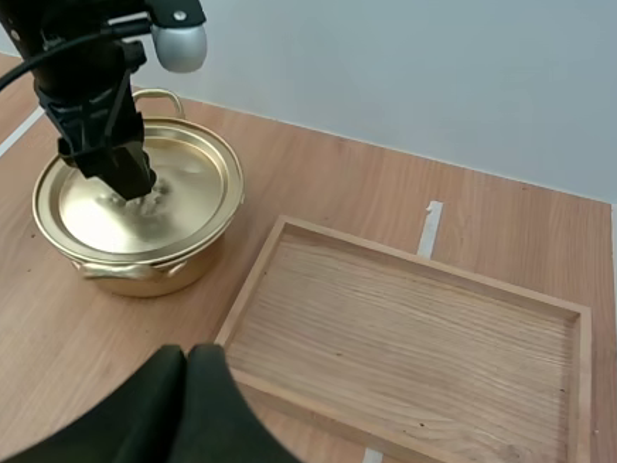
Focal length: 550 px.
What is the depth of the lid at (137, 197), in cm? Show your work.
Real span ≈ 16.6 cm
Edge pixels: (47, 236), (236, 157)
Span in the image = √((236 - 47)² + (236 - 157)²) = 205 px
Depth = focal length · real span / span in the image = 550 · 16.6 / 205 = 44.5 cm
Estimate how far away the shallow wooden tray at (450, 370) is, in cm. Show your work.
Real span ≈ 26.0 cm
Edge pixels: (244, 285), (589, 421)
Span in the image = √((589 - 244)² + (421 - 285)²) = 371 px
Depth = focal length · real span / span in the image = 550 · 26.0 / 371 = 38.5 cm
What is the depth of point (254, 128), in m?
0.614
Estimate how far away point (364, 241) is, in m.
0.475
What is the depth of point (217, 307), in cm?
46.1
